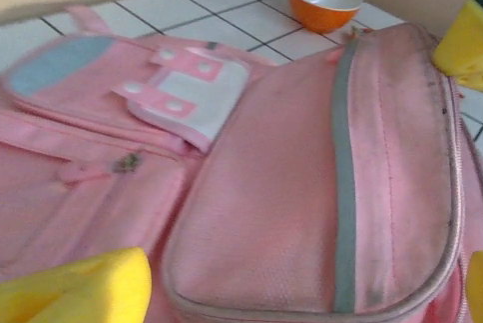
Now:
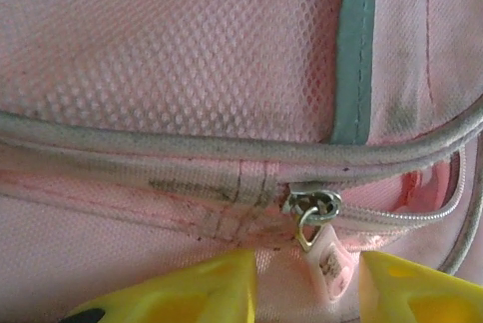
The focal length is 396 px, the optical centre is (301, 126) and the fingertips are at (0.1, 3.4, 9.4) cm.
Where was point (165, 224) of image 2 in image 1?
out of view
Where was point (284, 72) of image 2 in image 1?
[311, 276]
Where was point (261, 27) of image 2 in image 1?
[300, 254]
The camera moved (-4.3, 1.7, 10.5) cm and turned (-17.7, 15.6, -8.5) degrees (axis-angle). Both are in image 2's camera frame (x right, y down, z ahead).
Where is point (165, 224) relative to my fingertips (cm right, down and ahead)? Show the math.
Same point in image 1: out of view, so can't triangulate
Estimated depth ≈ 8.8 cm
Right of the camera = (x - centre x) · depth / focal length = (165 - 301) · 8.8 / 396 = -3.0 cm
Down from the camera = (y - centre y) · depth / focal length = (224 - 126) · 8.8 / 396 = 2.2 cm
From the fingertips = (right, down, depth) - fingertips = (-3.0, 2.2, 8.8) - (0.1, 3.4, 9.4) = (-3.1, -1.2, -0.6) cm
Would closing now pinch that exact spot? maybe
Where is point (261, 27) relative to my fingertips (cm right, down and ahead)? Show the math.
Same point in image 1: (300, 254)
Lens distortion: small
With the camera's turn undone = (300, 254) rotated by (17.7, -15.6, 8.5) degrees = (182, 120)
Parallax in y = 120 - 27 = 93 px
Pixels from centre = 120 - 126 = -6 px
Depth = (focal length · move down - pixels from centre · move ahead) / parallax = (396 · 1.7 - (-6) · 10.5) / 93 = (673.2 - (-63)) / 93 = 736.2 / 93 = 7.9 cm
Right of the camera = (x - centre x) · depth / focal length = (261 - 301) · 7.9 / 396 = -0.8 cm
Down from the camera = (y - centre y) · depth / focal length = (27 - 126) · 7.9 / 396 = -2.0 cm
From the fingertips = (right, down, depth) - fingertips = (-0.8, -2.0, 7.9) - (0.1, 3.4, 9.4) = (-0.9, -5.4, -1.5) cm
Would closing now pinch that exact spot? no
